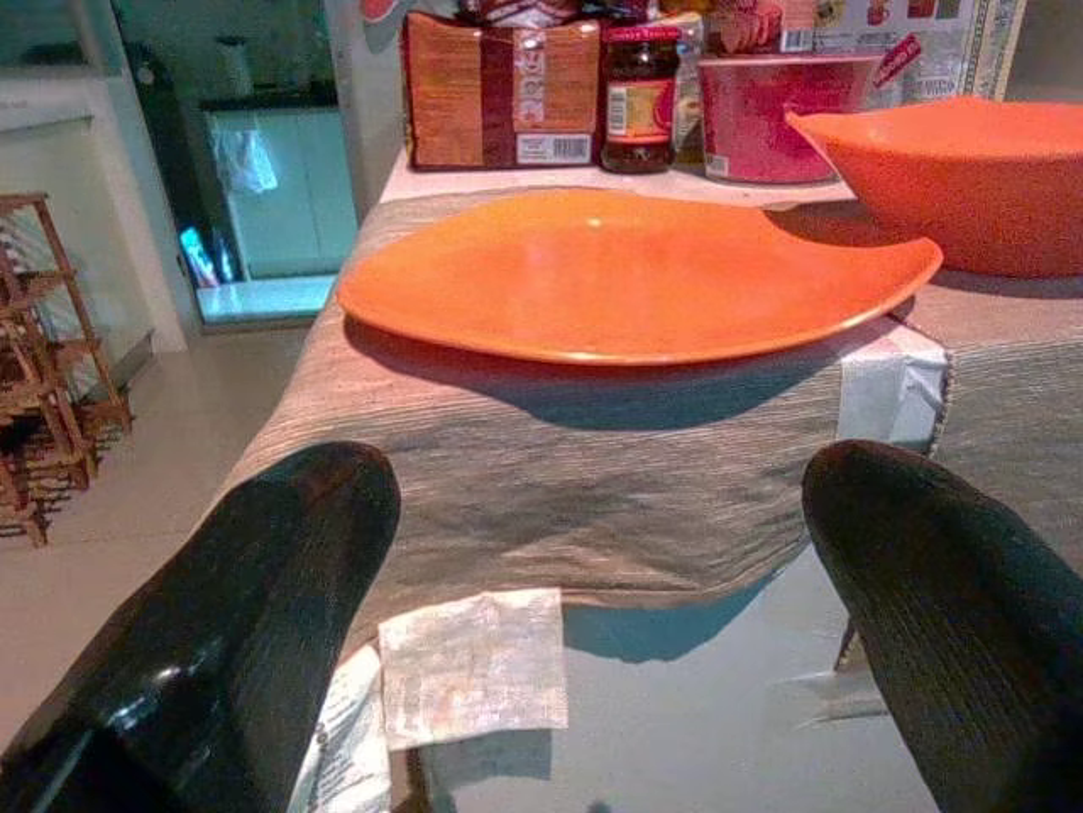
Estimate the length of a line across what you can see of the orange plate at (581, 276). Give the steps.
True size ~ 21.5 cm
Edges: (348, 267), (916, 291)
Size in the image = sqrt((916 - 348)**2 + (291 - 267)**2) = 569 px
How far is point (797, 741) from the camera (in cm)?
36.1
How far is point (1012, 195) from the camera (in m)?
0.250
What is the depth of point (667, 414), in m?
0.222
